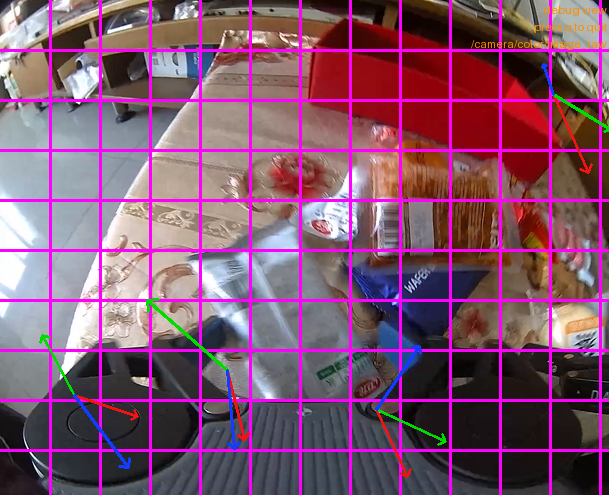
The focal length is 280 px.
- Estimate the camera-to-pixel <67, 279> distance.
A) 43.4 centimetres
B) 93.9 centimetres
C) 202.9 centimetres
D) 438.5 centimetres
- A
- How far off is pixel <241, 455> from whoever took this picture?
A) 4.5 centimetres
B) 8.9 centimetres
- A
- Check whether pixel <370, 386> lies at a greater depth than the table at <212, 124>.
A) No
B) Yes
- A
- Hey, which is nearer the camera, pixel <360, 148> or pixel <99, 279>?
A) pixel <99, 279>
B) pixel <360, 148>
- A
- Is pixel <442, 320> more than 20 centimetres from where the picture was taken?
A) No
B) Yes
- A
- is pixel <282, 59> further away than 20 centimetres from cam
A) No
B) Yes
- B
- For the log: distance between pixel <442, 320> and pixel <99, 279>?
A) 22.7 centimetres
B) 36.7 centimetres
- A
